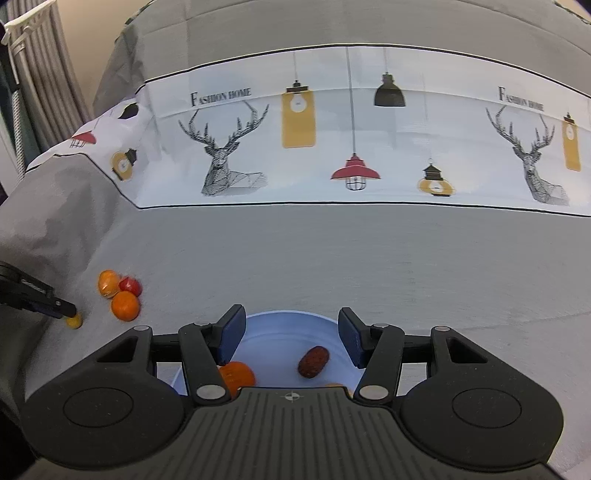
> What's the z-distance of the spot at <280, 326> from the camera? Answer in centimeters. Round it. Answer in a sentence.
Looking through the camera, the spot at <280, 326> is about 26 centimeters away.
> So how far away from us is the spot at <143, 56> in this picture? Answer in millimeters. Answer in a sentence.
The spot at <143, 56> is at a depth of 428 millimeters.
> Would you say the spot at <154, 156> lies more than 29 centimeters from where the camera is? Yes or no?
Yes.
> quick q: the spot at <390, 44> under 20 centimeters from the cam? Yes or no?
No.
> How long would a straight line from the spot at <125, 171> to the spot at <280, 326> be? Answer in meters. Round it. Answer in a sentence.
The straight-line distance between the spot at <125, 171> and the spot at <280, 326> is 0.44 meters.
